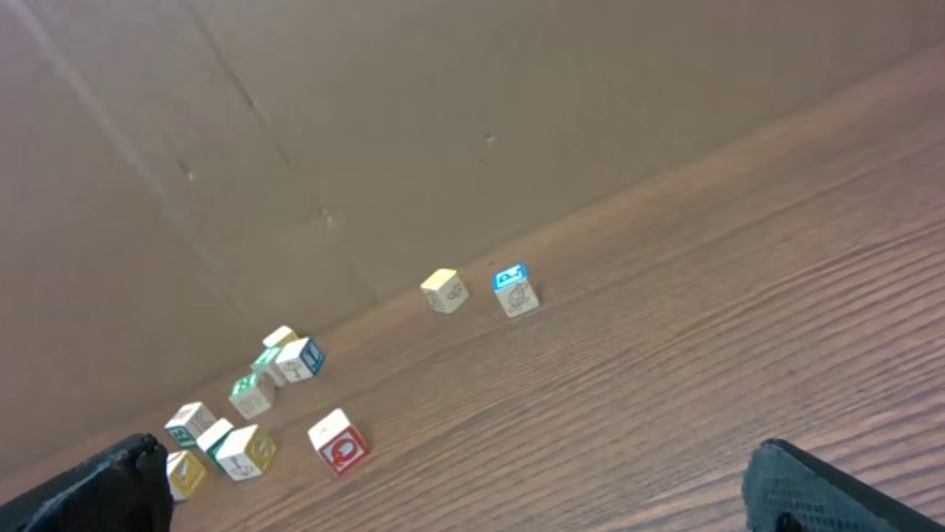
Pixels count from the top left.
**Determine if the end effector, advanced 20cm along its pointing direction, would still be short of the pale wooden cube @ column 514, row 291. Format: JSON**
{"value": true}

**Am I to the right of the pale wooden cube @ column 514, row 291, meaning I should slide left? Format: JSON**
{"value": false}

